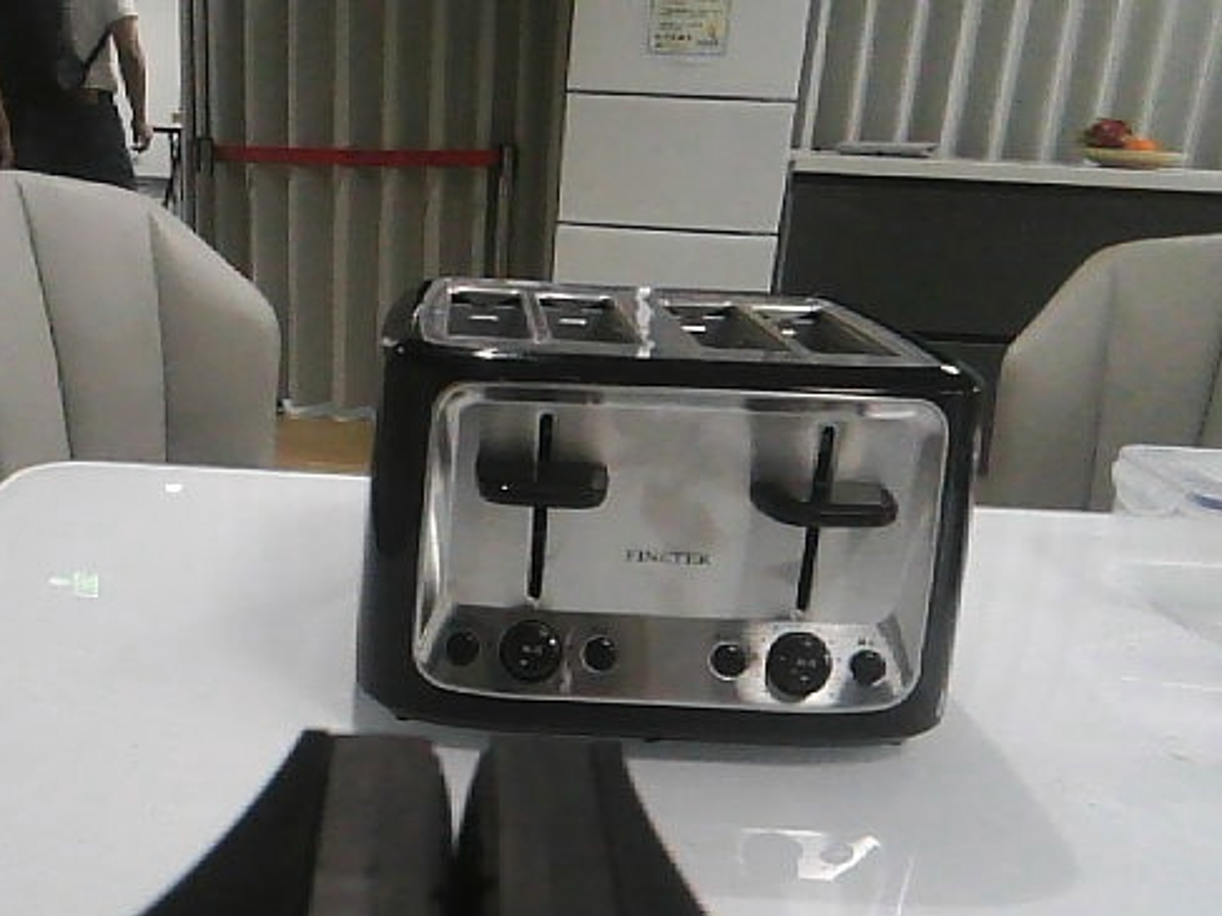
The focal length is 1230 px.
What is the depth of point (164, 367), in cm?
162.1
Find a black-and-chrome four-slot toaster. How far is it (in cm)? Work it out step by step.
Position in the image: (668, 513)
Edges: (371, 493), (964, 535)
Apparent size = sqrt((964 - 371)^2 + (535 - 493)^2) = 594 px
Actual size ≈ 24.9 cm
Depth = focal length * actual size / apparent size = 1230 * 24.9 / 594 = 51.6 cm
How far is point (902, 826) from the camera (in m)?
0.502
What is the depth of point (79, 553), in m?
0.745
